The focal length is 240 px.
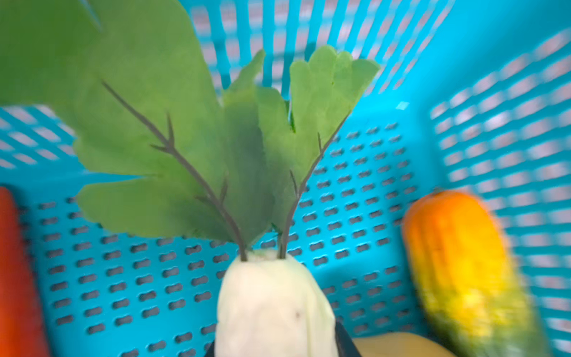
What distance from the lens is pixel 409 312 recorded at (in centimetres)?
15.4

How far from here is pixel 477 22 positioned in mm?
128

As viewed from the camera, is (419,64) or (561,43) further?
(419,64)

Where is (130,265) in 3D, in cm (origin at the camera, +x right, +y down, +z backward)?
(-9.2, 4.8, -13.6)

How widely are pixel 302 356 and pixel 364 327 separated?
0.362 ft

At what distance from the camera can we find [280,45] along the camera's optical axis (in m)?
0.11

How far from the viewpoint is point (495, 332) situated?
0.11 m

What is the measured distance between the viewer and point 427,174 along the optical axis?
0.578 ft

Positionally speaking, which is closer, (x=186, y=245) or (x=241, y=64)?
(x=241, y=64)

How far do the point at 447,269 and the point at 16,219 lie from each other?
235 millimetres

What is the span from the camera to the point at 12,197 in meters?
0.13

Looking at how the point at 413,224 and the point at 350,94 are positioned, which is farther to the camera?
the point at 413,224

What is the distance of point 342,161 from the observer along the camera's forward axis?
0.17m

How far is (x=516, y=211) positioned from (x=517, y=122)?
4.4cm

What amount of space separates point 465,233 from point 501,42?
0.298ft

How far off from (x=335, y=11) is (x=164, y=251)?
14.6cm

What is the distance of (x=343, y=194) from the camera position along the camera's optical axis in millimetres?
166

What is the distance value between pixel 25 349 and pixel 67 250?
0.154 ft

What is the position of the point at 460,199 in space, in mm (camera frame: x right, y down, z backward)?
(91, 11, -128)

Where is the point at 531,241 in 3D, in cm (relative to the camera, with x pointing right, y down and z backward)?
(13.0, 3.2, -12.9)

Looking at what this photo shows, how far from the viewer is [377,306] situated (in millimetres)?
154
